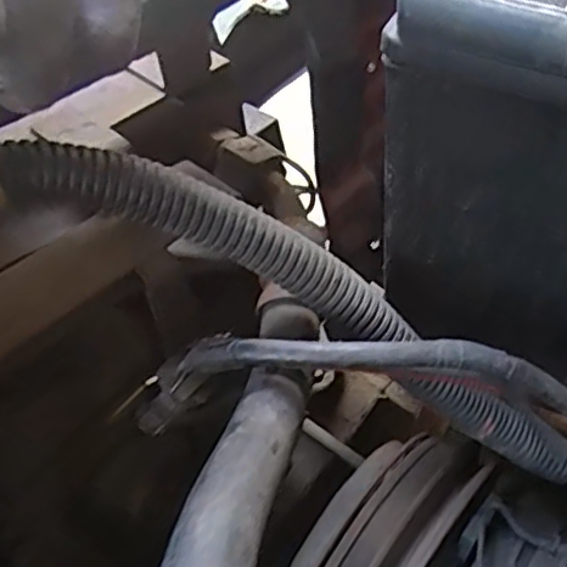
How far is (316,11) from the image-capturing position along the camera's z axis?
0.286 m

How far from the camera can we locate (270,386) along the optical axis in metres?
0.244

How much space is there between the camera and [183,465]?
349 mm

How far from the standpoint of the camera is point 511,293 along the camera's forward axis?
26.7 cm

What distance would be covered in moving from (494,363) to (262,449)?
0.081 meters

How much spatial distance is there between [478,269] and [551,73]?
9.8cm

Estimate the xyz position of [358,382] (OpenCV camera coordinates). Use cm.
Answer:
(5.9, 7.6, 53.3)

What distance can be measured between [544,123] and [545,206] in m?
0.034

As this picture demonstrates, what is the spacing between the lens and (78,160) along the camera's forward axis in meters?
0.228

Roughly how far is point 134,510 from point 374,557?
120 millimetres

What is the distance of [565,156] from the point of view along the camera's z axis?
0.660 feet

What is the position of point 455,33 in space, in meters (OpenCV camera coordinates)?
(0.049, -0.070, 0.194)

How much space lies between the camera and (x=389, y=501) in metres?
0.284

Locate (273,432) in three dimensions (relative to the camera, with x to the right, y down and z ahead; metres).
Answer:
(-0.002, 0.047, 0.223)

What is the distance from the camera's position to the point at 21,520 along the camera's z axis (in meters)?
0.308

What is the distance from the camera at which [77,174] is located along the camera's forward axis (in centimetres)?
22.9
